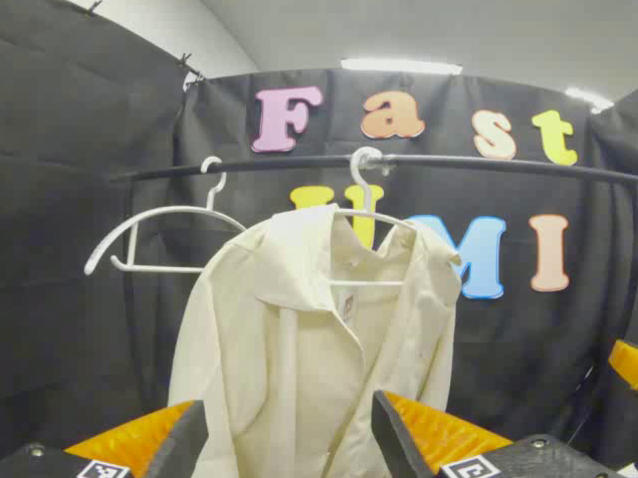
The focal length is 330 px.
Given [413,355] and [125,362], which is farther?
[125,362]

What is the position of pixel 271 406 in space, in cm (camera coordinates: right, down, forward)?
(-5.2, 22.7, 33.3)

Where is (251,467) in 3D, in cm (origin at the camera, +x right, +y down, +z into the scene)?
(-8.1, 35.6, 32.7)

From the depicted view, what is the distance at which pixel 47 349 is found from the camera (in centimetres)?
65.2

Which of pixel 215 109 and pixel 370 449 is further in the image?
pixel 215 109

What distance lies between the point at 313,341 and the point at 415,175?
85.0 cm

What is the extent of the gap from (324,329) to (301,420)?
0.478 feet

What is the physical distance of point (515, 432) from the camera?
83.5 centimetres

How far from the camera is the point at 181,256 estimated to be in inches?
43.55

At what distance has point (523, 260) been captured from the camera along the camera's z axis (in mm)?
954

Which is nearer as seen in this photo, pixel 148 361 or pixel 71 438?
pixel 71 438

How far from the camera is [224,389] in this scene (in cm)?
31.2

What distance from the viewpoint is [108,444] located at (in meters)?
0.073

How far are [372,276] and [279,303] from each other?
167 millimetres

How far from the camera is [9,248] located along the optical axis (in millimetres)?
564

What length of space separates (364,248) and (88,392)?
104.1 cm

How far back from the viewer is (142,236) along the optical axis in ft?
3.394
